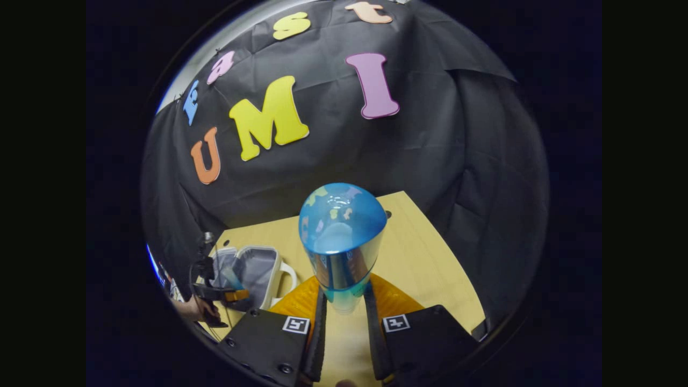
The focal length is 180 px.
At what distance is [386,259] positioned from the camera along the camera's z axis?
44.8 cm

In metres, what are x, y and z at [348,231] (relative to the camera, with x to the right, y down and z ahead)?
(0.001, 0.015, 0.065)

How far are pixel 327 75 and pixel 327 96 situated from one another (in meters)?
0.110

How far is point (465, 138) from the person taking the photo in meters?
0.684

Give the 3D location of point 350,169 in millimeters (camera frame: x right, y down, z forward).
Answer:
(17, -128, 697)

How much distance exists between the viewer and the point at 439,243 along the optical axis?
444 mm

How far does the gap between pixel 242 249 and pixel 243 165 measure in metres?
0.422

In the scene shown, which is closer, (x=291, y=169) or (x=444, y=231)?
(x=291, y=169)

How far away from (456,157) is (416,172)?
0.875 feet

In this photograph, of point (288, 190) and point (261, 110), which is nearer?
point (261, 110)

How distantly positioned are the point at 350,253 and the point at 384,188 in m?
0.720

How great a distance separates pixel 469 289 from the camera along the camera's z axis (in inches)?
10.60

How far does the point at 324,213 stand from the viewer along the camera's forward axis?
0.233ft

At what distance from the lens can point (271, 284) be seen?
1.219 feet

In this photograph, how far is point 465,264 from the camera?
892 millimetres

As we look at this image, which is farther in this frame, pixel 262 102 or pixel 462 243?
pixel 462 243

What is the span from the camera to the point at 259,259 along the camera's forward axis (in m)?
0.524
